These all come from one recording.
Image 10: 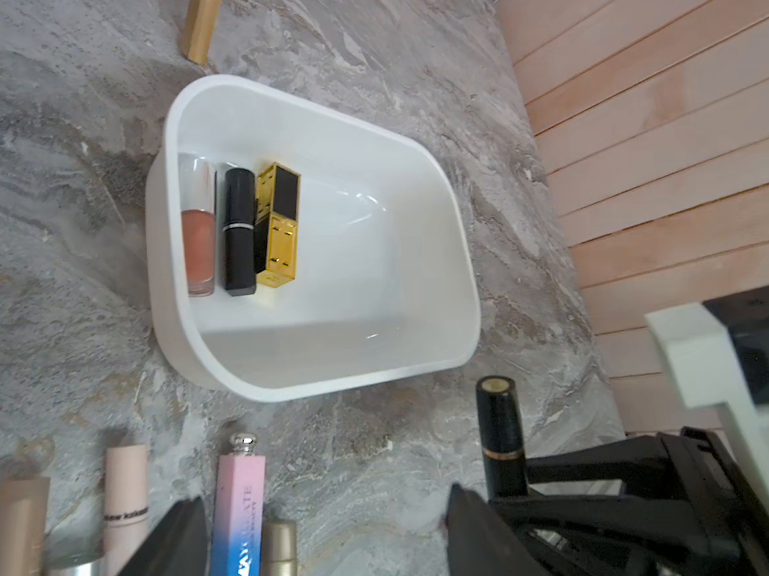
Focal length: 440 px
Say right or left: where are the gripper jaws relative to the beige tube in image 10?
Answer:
right
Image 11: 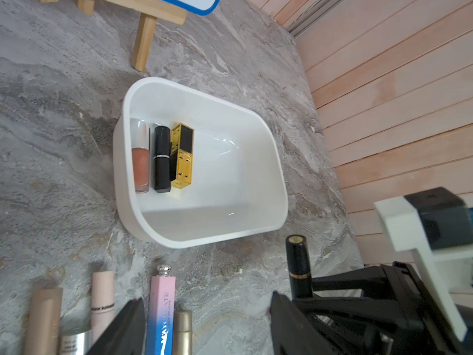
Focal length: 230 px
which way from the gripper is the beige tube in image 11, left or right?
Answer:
left
